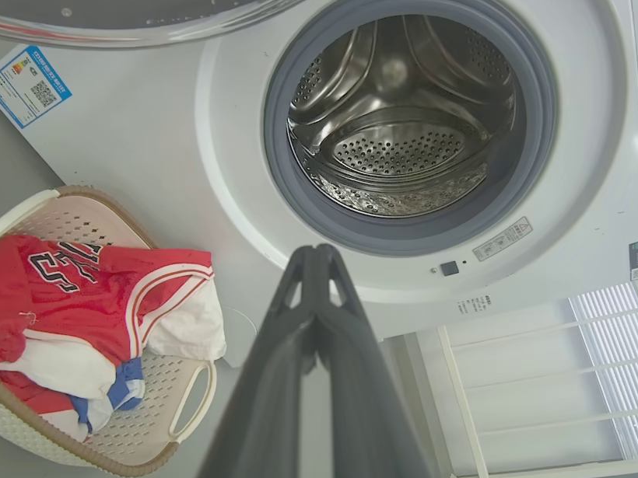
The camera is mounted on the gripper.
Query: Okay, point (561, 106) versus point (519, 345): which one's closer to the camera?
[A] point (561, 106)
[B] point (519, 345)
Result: A
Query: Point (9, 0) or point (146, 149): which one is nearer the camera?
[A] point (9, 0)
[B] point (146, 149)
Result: A
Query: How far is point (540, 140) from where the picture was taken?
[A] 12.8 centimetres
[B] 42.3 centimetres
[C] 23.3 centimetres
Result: B
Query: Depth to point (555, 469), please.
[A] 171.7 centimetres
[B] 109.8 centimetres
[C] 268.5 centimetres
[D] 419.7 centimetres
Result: A
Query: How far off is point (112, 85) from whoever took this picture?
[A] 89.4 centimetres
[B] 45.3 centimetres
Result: B
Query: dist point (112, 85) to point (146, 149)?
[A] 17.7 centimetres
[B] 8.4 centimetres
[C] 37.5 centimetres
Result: B
